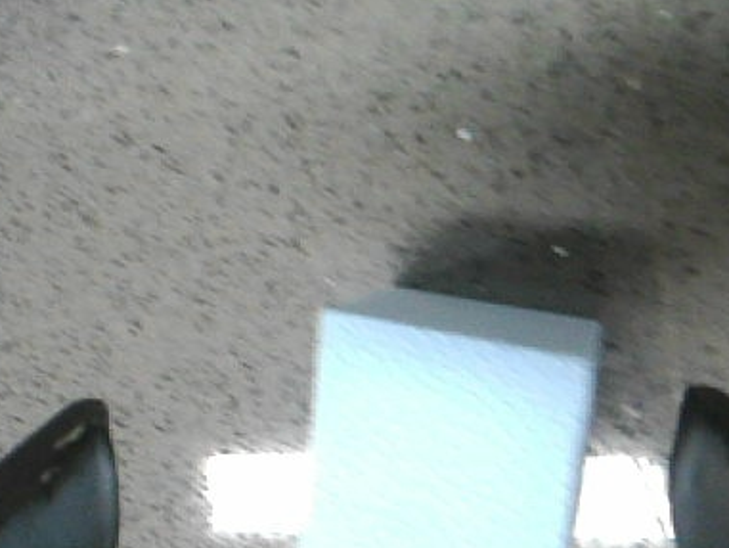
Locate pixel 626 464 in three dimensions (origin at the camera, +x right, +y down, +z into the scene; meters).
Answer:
(0.070, 0.051, 0.254)

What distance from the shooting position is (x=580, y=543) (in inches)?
10.21

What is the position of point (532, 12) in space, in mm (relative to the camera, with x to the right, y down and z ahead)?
(46, -72, 253)

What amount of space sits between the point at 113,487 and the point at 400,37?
7.03 inches

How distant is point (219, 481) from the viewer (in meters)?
0.287

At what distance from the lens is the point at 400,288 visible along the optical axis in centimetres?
26.8

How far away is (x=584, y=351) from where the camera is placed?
205 mm

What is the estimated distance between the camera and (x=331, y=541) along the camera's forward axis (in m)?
0.214

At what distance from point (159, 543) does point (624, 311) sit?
154 mm

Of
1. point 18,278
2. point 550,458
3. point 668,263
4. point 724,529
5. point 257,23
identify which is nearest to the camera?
point 724,529

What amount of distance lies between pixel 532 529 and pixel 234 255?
0.124m

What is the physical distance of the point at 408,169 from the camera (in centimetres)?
26.5

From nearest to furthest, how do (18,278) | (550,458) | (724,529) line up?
(724,529), (550,458), (18,278)

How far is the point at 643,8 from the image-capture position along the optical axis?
0.245 meters

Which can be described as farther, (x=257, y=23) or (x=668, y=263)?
(x=257, y=23)

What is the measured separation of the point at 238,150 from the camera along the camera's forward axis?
0.279m

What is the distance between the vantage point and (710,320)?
246 mm

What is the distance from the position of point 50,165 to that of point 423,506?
16.4cm

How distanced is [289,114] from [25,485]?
192mm

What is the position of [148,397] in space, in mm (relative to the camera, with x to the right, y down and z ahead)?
(-65, 37, 291)

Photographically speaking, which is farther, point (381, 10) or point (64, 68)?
point (64, 68)

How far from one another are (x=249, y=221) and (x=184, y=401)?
0.058 metres
